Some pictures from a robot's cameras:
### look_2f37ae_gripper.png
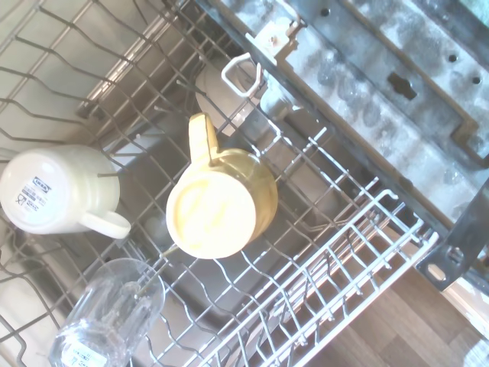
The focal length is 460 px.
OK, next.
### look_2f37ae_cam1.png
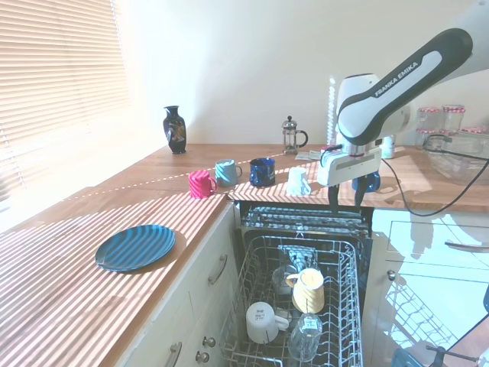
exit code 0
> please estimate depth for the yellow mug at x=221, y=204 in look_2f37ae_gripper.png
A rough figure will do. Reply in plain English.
The depth is 388 millimeters.
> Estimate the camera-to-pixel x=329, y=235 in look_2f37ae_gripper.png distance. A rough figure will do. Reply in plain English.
504 millimeters.
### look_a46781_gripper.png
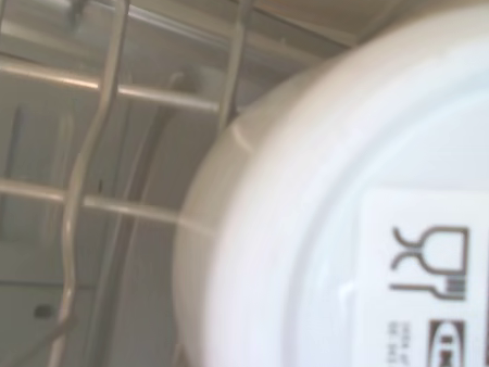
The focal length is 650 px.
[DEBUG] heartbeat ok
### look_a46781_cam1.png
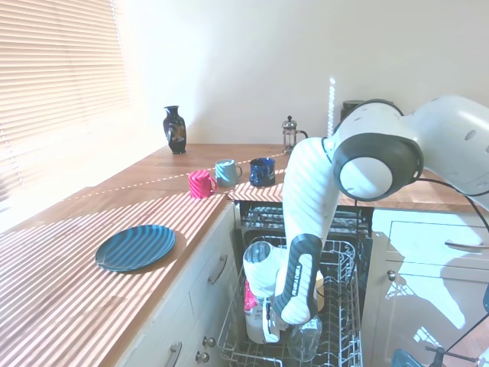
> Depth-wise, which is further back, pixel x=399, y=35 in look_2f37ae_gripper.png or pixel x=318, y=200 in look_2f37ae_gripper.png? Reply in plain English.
Pixel x=318, y=200 in look_2f37ae_gripper.png is further.
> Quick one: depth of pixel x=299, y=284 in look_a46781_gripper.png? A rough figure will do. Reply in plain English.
That's 87 millimeters.
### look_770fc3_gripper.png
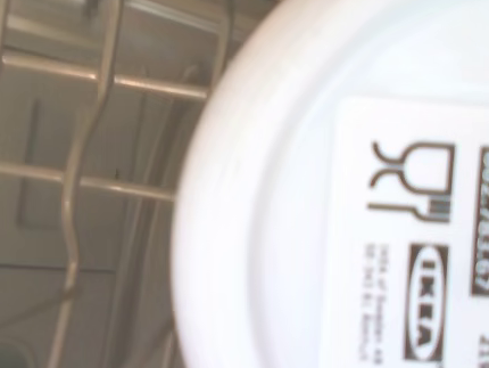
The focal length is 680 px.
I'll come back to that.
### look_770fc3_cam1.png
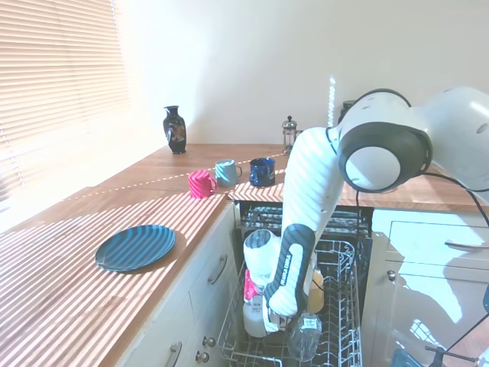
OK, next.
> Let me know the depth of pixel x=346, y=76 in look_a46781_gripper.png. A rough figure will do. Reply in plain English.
That's 91 millimeters.
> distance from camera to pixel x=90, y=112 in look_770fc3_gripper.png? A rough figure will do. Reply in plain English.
It's roughly 329 millimeters from the lens.
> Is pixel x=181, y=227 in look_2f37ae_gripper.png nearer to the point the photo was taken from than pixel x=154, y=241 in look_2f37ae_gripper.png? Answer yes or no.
yes
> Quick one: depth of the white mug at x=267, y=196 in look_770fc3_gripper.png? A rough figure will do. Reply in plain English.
110 millimeters or so.
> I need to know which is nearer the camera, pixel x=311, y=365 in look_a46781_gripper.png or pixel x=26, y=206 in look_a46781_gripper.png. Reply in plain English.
It looks like pixel x=311, y=365 in look_a46781_gripper.png is nearer.
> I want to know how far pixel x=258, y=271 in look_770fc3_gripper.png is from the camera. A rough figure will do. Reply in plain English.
112 millimeters or so.
